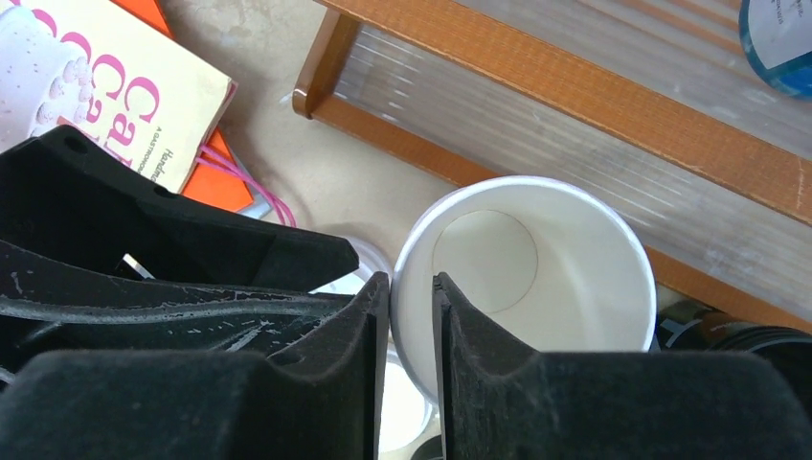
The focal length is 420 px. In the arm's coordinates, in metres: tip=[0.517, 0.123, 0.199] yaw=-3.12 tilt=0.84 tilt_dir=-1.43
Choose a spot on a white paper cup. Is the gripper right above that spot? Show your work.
White paper cup: at (536, 249)
Going straight down, the gripper lands at: (409, 279)
Offset right in the image ≈ 0.055 m
Offset up in the image ≈ 0.005 m
Image right, in the arm's axes = (cos(yaw), sin(yaw)) = (cos(-3.12), sin(-3.12)) = (-1.000, -0.022)
Image up, in the arm's axes = (-sin(yaw), cos(yaw)) = (0.022, -1.000)
Move = offset right × image right + offset up × image up = 0.055 × (-1.000, -0.022) + 0.005 × (0.022, -1.000) = (-0.055, -0.006) m
Target = tip + move = (0.517, 0.123) + (-0.055, -0.006) = (0.462, 0.117) m
Length of the move = √((-0.055)² + (-0.006)²) = 0.055 m
Lined up (within 0.02 m)? 0.055 ≥ 0.02, so no
